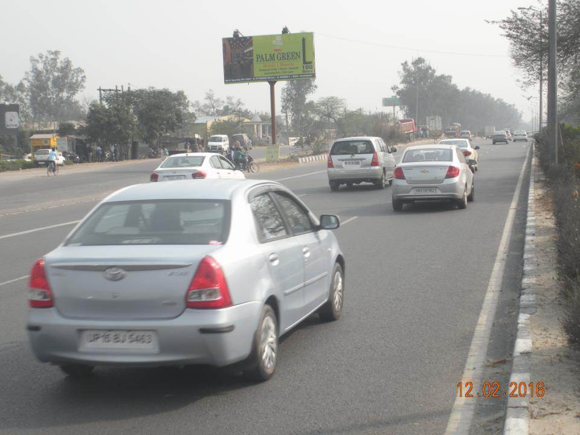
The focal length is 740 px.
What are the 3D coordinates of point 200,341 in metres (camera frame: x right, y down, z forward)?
(-0.58, 0.81, 4.85)

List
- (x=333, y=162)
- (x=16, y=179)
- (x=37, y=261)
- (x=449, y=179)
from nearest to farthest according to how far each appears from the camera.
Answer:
(x=37, y=261) < (x=449, y=179) < (x=333, y=162) < (x=16, y=179)

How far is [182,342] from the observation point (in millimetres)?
4855

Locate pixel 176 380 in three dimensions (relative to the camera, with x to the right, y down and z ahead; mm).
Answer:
(-852, 1224, 5594)

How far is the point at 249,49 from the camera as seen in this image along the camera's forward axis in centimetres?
5259

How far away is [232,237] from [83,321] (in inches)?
46.1

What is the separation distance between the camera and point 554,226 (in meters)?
12.4

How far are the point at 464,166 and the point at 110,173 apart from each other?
31.1m

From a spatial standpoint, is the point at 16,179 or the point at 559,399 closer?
the point at 559,399

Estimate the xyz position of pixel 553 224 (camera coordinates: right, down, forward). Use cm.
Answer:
(464, 12, 1312)

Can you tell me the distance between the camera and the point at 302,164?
1981 inches

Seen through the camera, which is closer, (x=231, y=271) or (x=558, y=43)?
(x=231, y=271)

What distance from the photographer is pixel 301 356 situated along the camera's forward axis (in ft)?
20.2

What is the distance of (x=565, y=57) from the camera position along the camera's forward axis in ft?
92.4

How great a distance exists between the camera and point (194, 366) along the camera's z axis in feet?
18.6

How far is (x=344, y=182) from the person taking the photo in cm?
2442

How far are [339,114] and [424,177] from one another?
202ft

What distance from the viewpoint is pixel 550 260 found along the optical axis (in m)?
9.62

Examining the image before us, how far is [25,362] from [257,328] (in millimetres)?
2182

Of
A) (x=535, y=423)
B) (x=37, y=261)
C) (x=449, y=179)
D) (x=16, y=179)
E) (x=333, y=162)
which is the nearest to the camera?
(x=535, y=423)

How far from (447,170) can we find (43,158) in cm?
4836

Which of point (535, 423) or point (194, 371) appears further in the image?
point (194, 371)

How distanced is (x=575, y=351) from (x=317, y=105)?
73.7m
